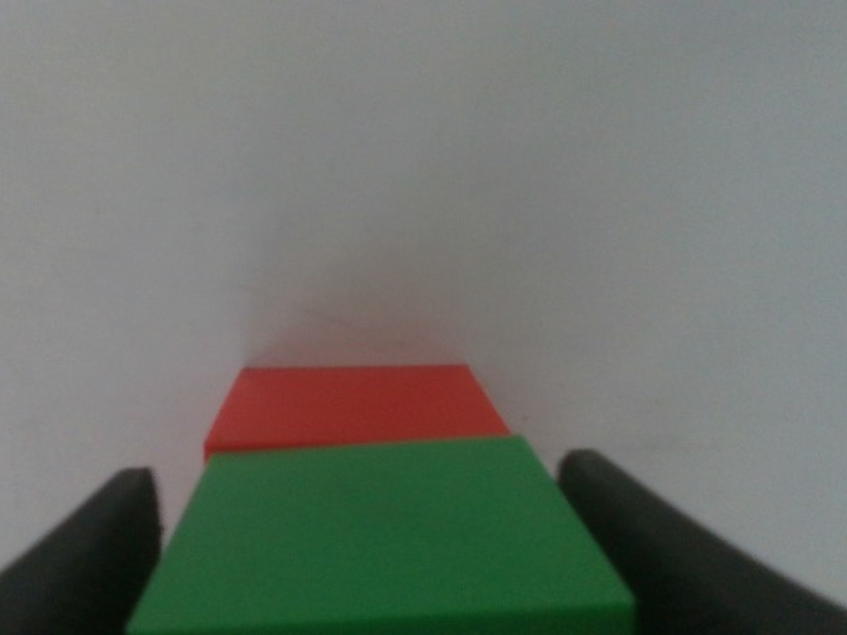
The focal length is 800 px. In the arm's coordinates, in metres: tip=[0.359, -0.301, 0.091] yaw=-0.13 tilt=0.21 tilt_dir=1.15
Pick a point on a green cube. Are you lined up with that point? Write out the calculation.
Green cube: pixel (378, 540)
Going straight down, the gripper lands at: (346, 420)
Error right in the picture ≈ 0.000 m
Error up in the picture ≈ 0.010 m, after correcting for the viewing angle (in raw pixels, the point is below the landing spot)
Picture right, in the arm's axes = (cos(yaw), sin(yaw)) = (cos(-0.13), sin(-0.13)) = (0.992, -0.130)
Picture up, in the arm's axes = (-sin(yaw), cos(yaw)) = (0.130, 0.992)
Move = error right × picture right + error up × picture up = 0.000 × (0.992, -0.130) + 0.010 × (0.130, 0.992) = (0.001, 0.010) m
New position = tip + move = (0.359, -0.301) + (0.001, 0.010) = (0.360, -0.291) m
Length of the move = √(0.001² + 0.010²) = 0.010 m
Lined up (within 0.02 m)? 0.010 < 0.02, so yes
